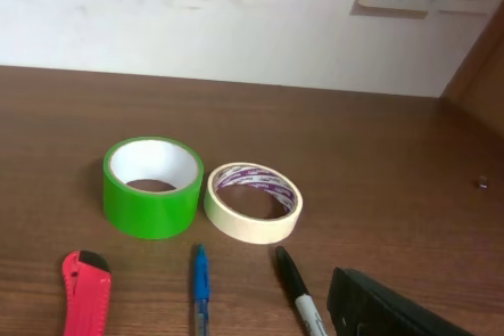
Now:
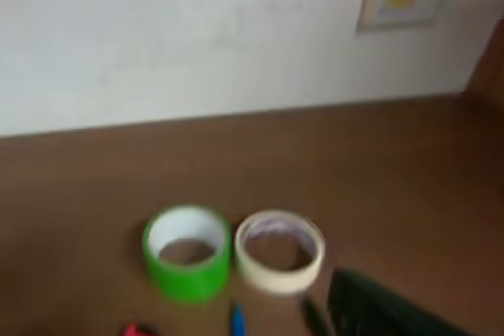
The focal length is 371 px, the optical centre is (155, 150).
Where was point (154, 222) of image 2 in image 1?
[119, 147]
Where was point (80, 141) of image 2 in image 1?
[46, 78]
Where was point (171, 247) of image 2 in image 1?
[133, 182]
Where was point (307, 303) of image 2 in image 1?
[281, 256]
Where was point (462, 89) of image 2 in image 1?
[441, 94]
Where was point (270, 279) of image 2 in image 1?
[240, 224]
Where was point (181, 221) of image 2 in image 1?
[149, 154]
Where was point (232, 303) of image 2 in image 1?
[196, 245]
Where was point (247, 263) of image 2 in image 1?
[217, 205]
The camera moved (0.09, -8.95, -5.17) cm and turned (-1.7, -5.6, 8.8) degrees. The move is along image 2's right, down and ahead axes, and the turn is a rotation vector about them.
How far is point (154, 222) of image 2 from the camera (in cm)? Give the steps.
In image 1: (119, 147)
Lens distortion: small
With the camera's turn undone = (119, 147) rotated by (1.7, 5.6, -8.8) degrees = (154, 139)
Parallax in y = 139 - 222 = -83 px
Pixels from centre = 139 - 150 = -11 px
Depth = (focal length * move down - pixels from centre * move ahead) / parallax = (371 * (-8.95) - (-11) * (-5.17)) / (-83) = (-3320.45 - 56.87) / (-83) = -3377.32 / (-83) = 40.7 cm
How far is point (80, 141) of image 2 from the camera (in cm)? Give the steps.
In image 1: (46, 78)
Lens distortion: small
With the camera's turn undone = (46, 78) rotated by (1.7, 5.6, -8.8) degrees = (74, 83)
Parallax in y = 83 - 141 = -58 px
Pixels from centre = 83 - 150 = -67 px
Depth = (focal length * move down - pixels from centre * move ahead) / parallax = (371 * (-8.95) - (-67) * (-5.17)) / (-58) = (-3320.45 - 346.39) / (-58) = -3666.84 / (-58) = 63.2 cm
